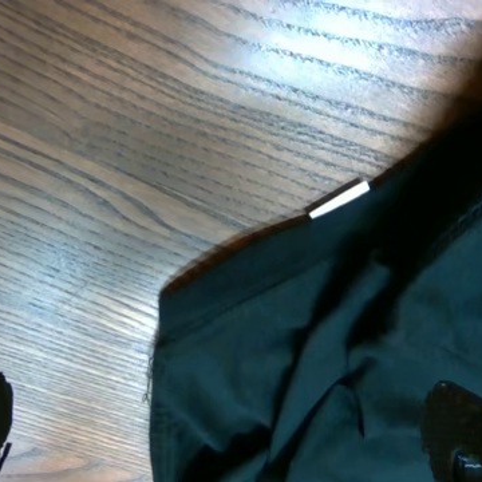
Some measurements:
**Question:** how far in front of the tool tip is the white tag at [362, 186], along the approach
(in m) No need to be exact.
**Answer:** Close to 0.10m.

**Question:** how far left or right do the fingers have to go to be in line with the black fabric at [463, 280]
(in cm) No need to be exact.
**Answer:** From here, 10cm to the right.

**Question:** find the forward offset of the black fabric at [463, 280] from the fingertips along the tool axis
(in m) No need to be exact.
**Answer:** Approx. 0.09m.

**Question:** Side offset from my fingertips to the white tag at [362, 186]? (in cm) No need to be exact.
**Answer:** Something like 6cm to the right.

